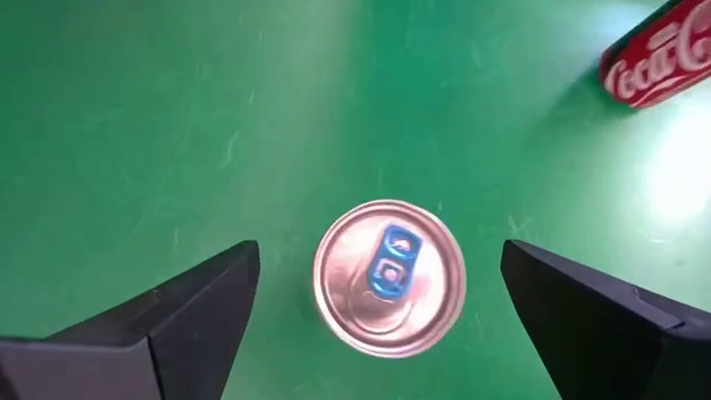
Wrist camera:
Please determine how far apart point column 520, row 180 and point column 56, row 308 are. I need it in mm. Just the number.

335

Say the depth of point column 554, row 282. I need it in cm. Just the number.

8.2

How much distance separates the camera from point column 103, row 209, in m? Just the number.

0.242

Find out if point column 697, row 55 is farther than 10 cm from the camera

Yes

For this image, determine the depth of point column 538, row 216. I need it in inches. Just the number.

11.4

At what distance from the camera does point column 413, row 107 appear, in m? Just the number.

0.300

